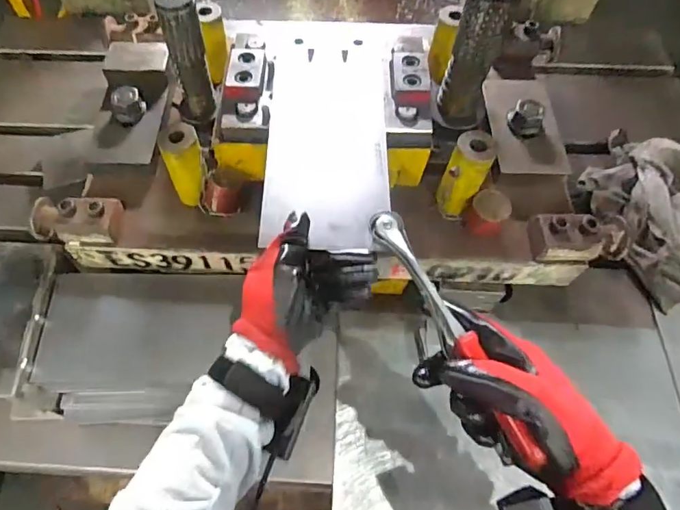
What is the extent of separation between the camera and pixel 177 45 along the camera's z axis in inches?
18.00

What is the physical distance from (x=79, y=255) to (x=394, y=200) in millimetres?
372

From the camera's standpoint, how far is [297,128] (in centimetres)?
49.1

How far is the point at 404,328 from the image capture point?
1.998ft

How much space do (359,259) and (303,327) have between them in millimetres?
76

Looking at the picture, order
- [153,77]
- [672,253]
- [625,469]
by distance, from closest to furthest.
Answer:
[625,469] < [153,77] < [672,253]

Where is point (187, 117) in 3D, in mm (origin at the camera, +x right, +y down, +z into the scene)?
(-185, -167, 553)

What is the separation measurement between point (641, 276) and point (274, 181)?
1.688ft

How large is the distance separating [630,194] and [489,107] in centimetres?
27.0

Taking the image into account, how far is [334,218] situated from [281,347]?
132mm

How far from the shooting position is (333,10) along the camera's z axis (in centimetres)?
123.9

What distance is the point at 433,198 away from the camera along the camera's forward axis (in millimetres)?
560

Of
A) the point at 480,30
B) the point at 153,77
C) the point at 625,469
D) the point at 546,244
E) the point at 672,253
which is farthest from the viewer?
the point at 672,253

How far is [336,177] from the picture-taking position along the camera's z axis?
1.515 ft

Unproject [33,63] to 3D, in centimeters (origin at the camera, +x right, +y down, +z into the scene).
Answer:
(-57.7, -36.0, 83.0)

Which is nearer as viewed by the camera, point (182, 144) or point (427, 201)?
point (182, 144)

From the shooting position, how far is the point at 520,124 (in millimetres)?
582

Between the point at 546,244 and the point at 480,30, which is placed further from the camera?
the point at 546,244

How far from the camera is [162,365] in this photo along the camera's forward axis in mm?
521

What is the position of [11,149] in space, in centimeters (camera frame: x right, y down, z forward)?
(-59.4, -19.1, 79.8)

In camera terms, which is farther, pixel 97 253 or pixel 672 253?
pixel 672 253

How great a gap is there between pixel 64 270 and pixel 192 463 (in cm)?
33.3

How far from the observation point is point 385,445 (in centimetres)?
56.2
